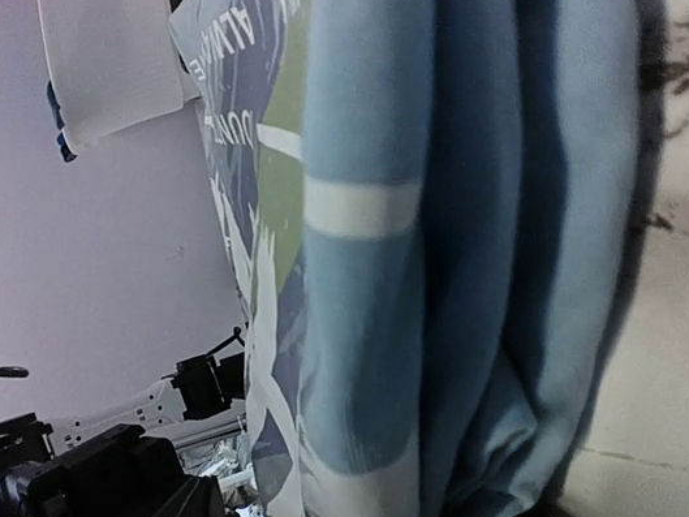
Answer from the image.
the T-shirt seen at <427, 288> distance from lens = 0.05 metres
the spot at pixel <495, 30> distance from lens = 0.04 metres
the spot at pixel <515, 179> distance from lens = 0.05 metres
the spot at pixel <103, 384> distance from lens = 0.78 metres
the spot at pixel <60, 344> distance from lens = 0.73 metres
